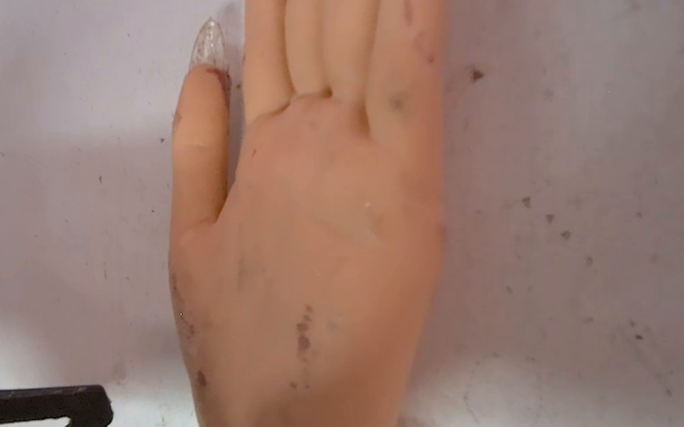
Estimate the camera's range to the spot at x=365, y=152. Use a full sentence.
The z-distance from the camera to the spot at x=365, y=152 is 109 mm.
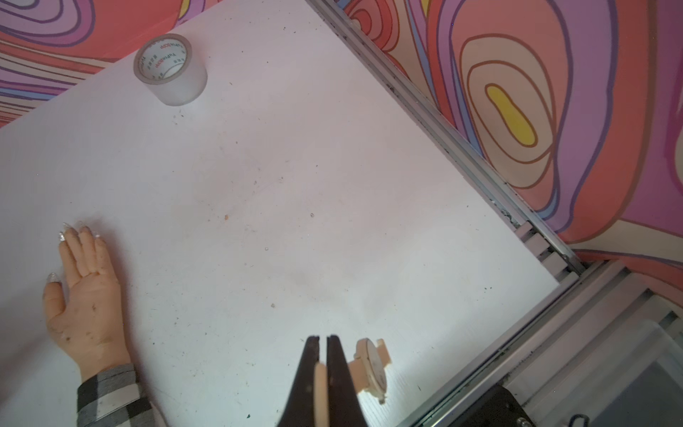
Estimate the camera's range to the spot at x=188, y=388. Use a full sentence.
The z-distance from the camera to the spot at x=188, y=388 is 296 mm.
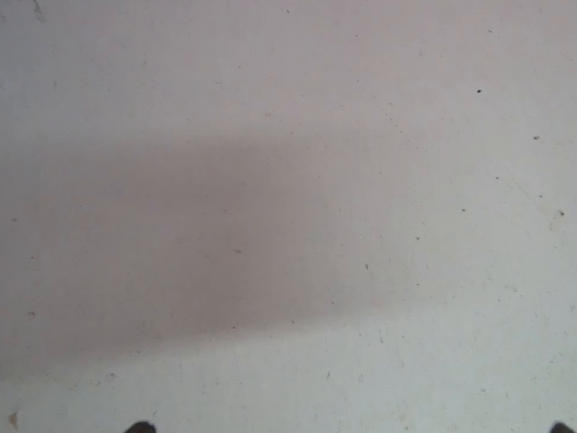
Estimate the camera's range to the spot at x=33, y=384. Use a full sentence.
The z-distance from the camera to the spot at x=33, y=384 is 192 mm.
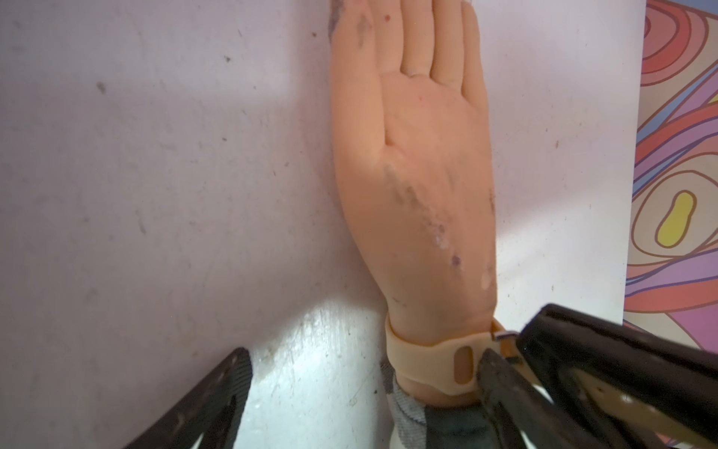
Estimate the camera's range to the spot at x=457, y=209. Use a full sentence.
The z-distance from the camera to the spot at x=457, y=209 is 103 mm.
